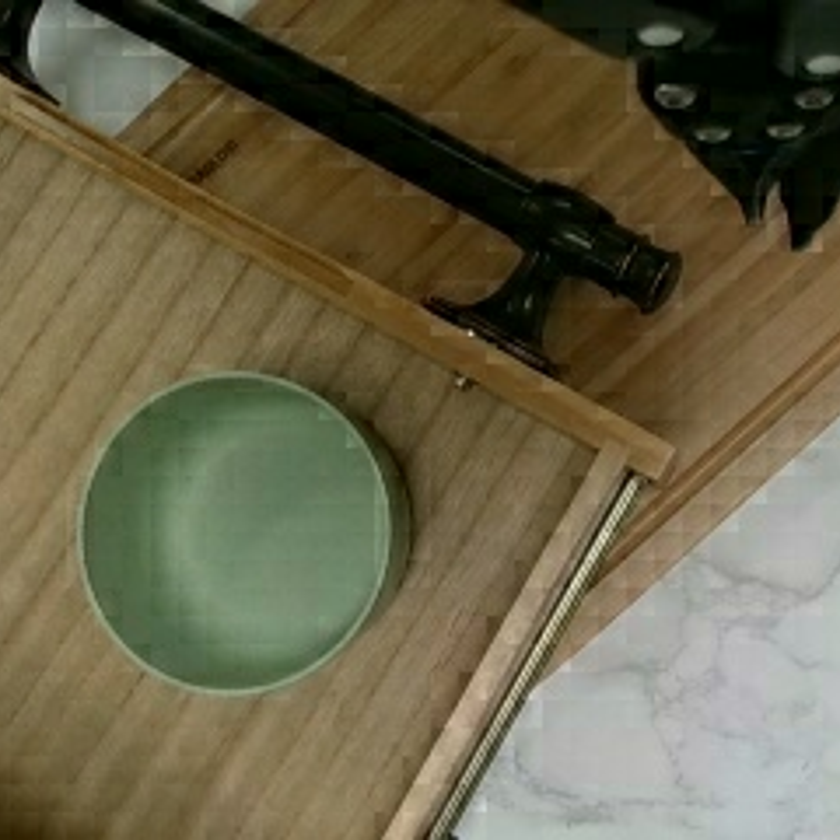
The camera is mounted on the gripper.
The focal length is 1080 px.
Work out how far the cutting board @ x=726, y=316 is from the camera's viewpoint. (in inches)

About 17.3 inches from the camera.

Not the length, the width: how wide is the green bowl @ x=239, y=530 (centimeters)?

11.5 centimeters

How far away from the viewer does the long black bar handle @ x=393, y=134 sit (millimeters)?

Depth: 381 millimeters.

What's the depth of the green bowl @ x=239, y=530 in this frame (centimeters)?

43.0 centimeters from the camera.

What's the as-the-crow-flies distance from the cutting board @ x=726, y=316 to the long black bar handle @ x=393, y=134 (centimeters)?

Just about 15.1 centimeters.

